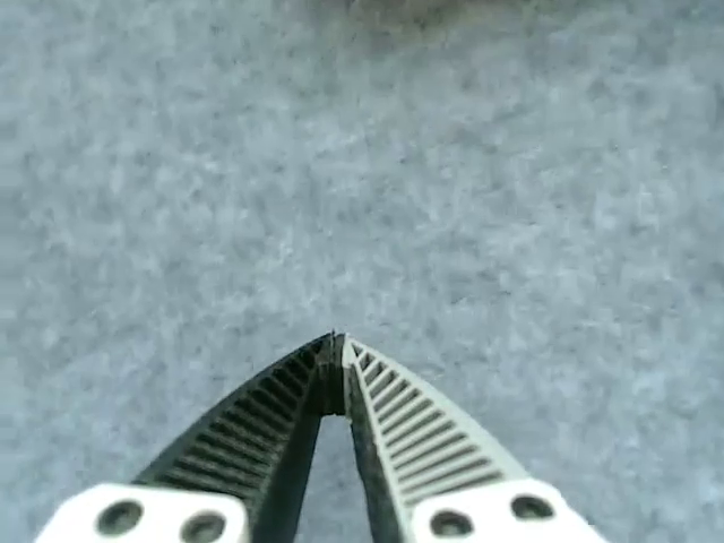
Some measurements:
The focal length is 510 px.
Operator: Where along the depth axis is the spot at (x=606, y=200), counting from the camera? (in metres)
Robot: 0.129m.
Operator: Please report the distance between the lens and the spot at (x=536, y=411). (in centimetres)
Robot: 12.6cm.
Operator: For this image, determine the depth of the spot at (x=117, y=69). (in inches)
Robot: 5.7in.
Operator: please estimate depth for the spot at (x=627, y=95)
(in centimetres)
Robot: 13.1cm.
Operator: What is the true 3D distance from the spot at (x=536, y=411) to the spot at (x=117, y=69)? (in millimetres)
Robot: 146mm.
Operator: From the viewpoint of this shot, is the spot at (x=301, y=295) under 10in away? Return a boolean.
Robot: True
